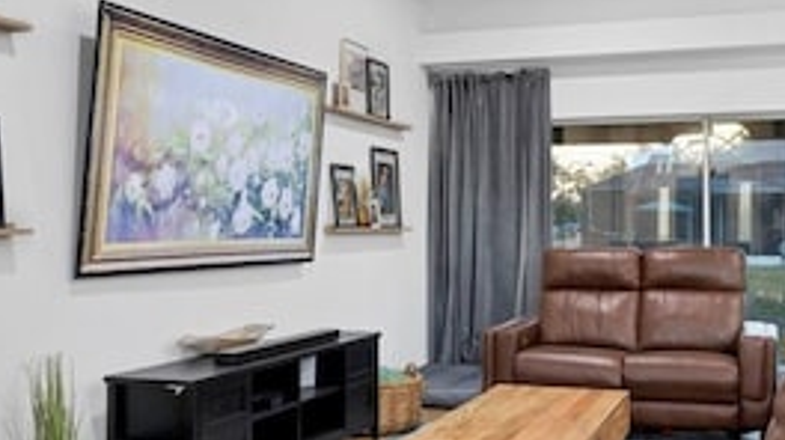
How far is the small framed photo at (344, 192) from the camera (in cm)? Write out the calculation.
Opposite edges: (343, 163), (346, 228)
Actual size ≈ 37.7 cm
Apparent size = √((346 - 343)² + (228 - 163)²) = 65 px
Focal length ≈ 930 px
Depth = focal length · actual size / apparent size = 930 · 37.7 / 65 = 539.4 cm
